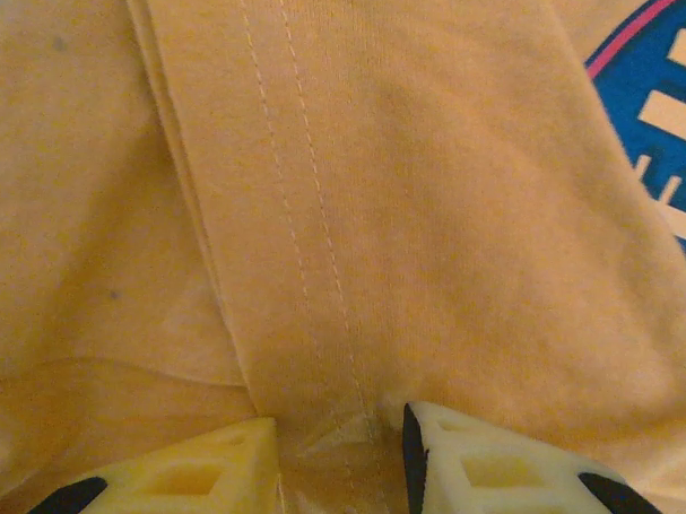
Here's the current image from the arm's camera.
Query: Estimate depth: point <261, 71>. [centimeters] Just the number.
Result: 8.7
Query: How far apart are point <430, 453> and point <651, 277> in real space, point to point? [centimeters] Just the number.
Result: 6.9
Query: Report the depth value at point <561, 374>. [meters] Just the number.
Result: 0.100
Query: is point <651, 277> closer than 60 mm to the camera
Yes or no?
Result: No
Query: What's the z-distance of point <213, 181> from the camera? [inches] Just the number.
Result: 3.5
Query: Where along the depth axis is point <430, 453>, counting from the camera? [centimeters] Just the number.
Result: 7.1
